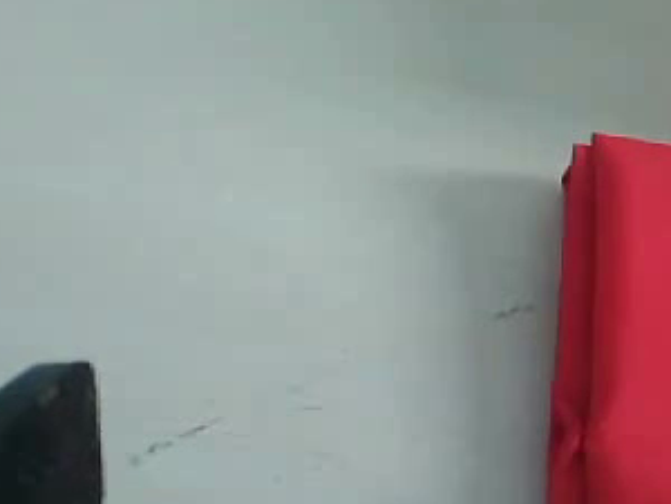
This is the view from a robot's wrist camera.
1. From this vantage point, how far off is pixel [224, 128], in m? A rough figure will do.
Looks like 0.46m.
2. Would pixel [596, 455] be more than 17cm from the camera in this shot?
Yes.
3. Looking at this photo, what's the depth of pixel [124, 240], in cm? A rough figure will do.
Looks like 41cm.
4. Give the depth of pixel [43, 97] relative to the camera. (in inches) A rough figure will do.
The depth is 19in.
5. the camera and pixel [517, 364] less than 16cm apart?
No.
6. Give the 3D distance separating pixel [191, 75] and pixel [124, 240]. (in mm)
About 114mm, straight-line.
